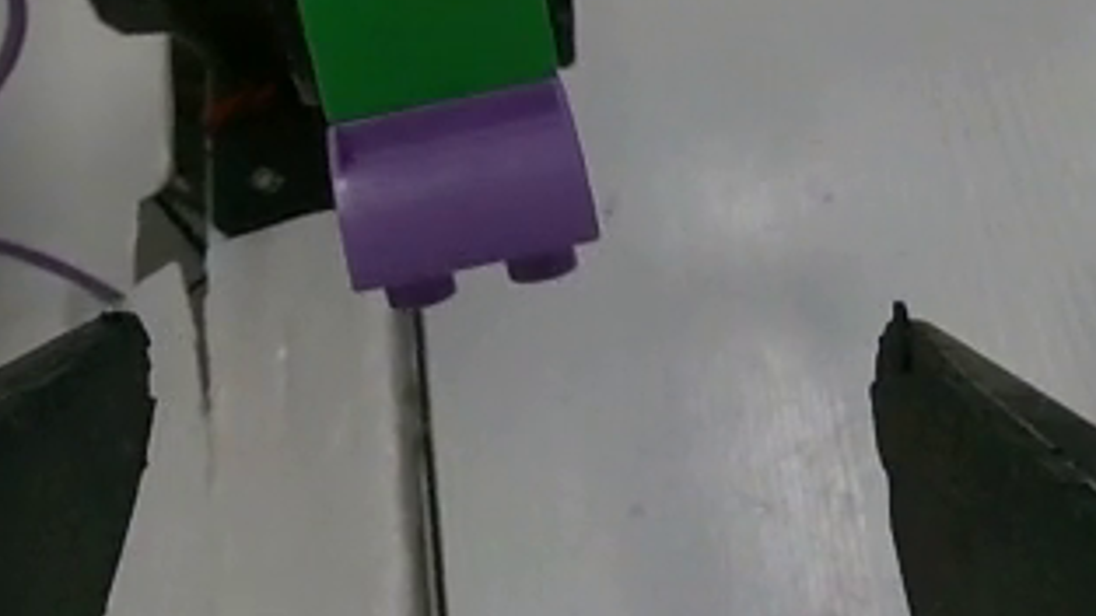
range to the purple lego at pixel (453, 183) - 6.7 in
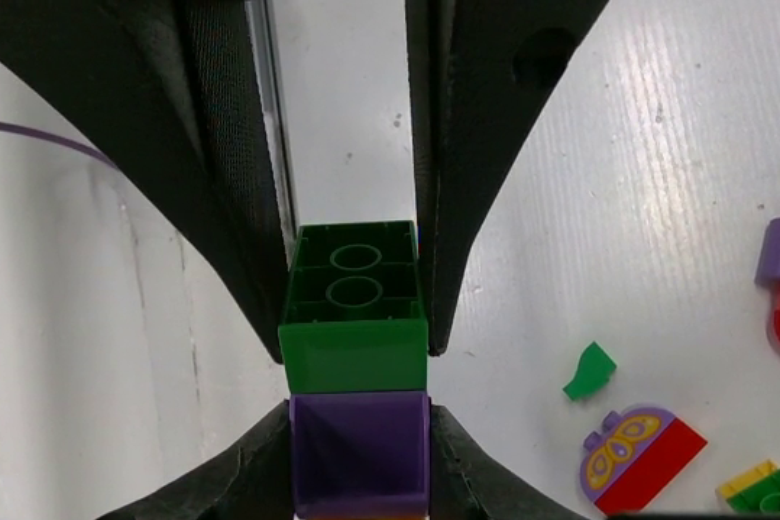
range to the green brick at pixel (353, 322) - 4.8 in
